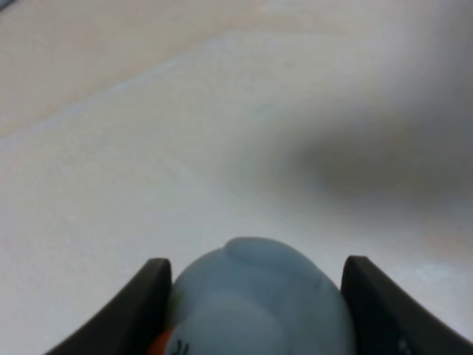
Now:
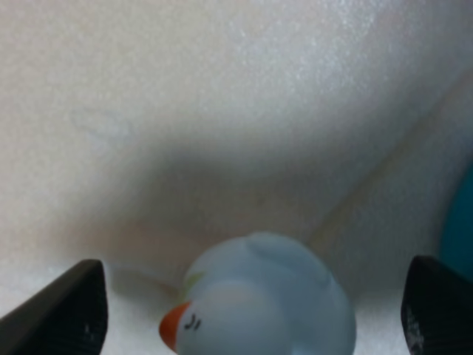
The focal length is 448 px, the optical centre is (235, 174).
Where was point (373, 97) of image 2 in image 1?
out of view
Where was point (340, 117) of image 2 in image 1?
out of view
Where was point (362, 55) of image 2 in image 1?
out of view
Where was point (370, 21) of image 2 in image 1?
out of view
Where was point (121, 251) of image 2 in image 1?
out of view
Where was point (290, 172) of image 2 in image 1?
out of view
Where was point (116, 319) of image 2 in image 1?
out of view
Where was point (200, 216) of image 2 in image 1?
out of view
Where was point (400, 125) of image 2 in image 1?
out of view
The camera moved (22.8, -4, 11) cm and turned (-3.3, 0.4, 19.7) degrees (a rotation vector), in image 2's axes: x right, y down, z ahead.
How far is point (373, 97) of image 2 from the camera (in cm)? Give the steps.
Match in image 1: out of view, so can't triangulate
Depth ≈ 13.6 cm
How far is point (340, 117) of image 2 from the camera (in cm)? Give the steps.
Match in image 1: out of view, so can't triangulate
Depth ≈ 13.6 cm
